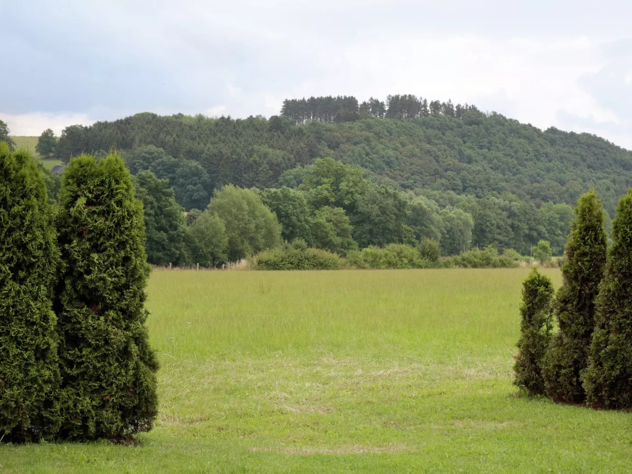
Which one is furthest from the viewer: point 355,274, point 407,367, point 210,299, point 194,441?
point 355,274

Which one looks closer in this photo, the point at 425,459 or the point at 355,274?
the point at 425,459

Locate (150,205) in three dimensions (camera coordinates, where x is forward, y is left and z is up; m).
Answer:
(55.74, 15.16, 2.90)

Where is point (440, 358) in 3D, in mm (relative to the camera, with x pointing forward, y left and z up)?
(14521, -2940, -2855)

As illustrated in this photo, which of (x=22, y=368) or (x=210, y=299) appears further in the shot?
(x=210, y=299)

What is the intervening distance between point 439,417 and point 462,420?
37cm

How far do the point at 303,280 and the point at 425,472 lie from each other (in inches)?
1163

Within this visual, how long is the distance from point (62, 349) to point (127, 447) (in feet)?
4.26

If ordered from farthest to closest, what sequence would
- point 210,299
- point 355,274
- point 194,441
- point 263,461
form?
point 355,274 > point 210,299 > point 194,441 > point 263,461

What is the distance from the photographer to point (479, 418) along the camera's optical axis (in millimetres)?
8841

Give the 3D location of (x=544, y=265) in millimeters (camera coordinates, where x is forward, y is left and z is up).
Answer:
(58544, -21650, -2706)

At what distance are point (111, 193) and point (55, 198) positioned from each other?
42.3 metres

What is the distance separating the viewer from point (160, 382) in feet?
39.4

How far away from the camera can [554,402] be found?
929 cm

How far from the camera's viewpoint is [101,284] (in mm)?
6857

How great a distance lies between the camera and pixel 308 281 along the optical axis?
34.9 meters

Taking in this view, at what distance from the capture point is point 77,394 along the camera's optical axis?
22.1 ft

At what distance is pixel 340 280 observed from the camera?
35.8 meters

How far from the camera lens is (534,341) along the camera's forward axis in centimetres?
977

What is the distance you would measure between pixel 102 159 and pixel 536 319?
6919 mm

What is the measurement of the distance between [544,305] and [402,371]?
390cm

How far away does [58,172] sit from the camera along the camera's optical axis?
5681 cm

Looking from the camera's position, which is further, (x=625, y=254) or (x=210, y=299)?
(x=210, y=299)
